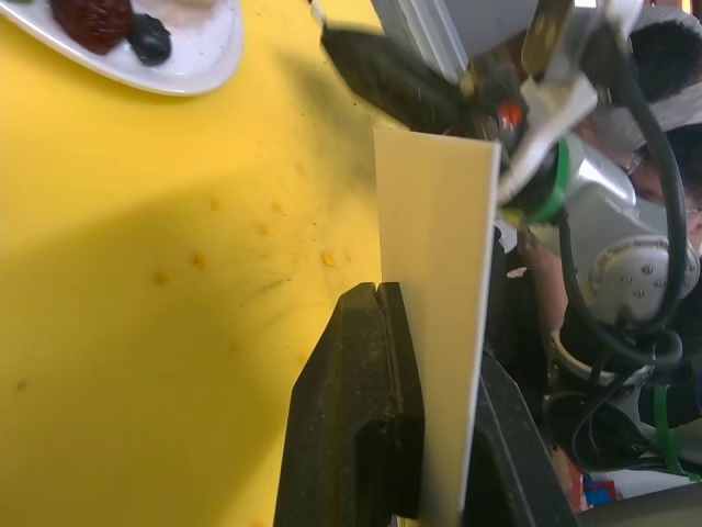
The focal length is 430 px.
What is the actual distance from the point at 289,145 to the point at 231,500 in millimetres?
147

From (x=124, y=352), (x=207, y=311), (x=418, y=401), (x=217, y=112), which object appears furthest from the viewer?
(x=217, y=112)

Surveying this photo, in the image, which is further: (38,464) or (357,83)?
(357,83)

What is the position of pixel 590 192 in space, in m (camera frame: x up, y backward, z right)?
(0.037, -0.232, 0.127)

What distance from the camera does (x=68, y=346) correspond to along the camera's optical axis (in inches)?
3.85

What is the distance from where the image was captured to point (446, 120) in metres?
0.208

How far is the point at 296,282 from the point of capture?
0.574 ft

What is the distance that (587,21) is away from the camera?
17.5cm

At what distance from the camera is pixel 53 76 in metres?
0.113

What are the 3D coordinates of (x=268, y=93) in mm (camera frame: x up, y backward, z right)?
(79, -203, -40)

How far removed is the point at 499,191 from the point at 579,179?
45 millimetres

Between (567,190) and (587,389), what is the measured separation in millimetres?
133

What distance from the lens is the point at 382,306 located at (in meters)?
0.078

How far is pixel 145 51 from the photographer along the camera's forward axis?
0.419 ft

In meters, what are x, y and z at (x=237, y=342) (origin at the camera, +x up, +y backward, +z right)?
(-0.025, -0.139, -0.037)

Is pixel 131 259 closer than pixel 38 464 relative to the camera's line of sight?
No

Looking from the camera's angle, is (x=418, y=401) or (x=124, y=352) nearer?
(x=418, y=401)

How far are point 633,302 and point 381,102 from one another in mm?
176

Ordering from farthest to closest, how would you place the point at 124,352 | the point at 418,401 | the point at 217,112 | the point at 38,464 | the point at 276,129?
the point at 276,129
the point at 217,112
the point at 124,352
the point at 38,464
the point at 418,401

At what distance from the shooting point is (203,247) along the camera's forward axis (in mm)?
140

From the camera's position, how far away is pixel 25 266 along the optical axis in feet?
0.312

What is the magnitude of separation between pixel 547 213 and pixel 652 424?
0.143 m

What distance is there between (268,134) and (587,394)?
249 mm
